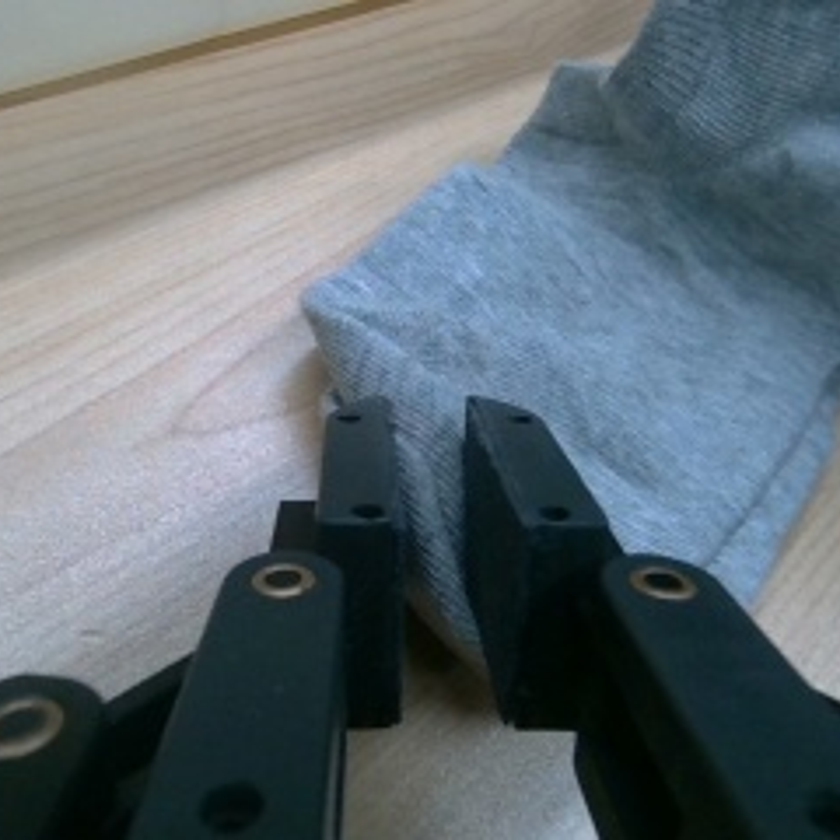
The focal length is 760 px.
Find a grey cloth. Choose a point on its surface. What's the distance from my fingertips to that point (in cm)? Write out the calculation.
Where the fingertips would meet: pixel (418, 470), depth ≈ 11.4 cm
Grey cloth: pixel (656, 281), depth ≈ 14.7 cm
Ahead = object depth − fingertip depth = 14.7 − 11.4 = 3.3 cm
Right of the fingertips ≈ 4.9 cm
Down from the fingertips ≈ -3.4 cm
Straight-line distance = √(ahead² + right² + down²) = √(3.3² + 4.9² + (-3.4)²) = 6.8 cm
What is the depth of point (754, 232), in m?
0.14
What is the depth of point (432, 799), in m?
0.10
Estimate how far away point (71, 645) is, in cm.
10.0
